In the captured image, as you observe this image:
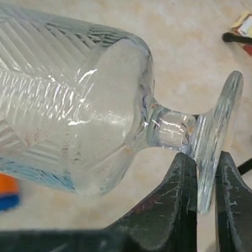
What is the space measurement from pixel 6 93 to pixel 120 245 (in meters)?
0.105

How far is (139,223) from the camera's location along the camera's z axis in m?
0.080

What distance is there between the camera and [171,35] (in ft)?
2.058

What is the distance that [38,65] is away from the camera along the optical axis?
0.430 feet

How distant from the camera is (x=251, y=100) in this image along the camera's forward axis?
0.632 metres

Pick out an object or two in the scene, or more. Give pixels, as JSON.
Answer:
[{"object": "wine glass", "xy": [26, 95]}]

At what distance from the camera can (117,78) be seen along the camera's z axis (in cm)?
13.0

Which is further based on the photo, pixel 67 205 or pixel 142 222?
pixel 67 205

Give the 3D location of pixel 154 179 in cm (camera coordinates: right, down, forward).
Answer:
(4.3, 7.8, 53.6)

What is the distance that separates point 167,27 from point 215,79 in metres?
0.124

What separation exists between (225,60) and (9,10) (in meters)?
0.549

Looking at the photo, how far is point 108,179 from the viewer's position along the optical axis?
0.449 feet

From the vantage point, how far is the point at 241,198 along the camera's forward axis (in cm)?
9.2

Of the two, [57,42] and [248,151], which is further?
[248,151]

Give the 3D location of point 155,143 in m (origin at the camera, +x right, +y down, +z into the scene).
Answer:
(0.012, 0.007, 0.141)

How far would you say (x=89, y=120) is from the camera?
125 mm

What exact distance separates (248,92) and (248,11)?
16.7cm

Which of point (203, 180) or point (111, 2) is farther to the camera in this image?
point (111, 2)
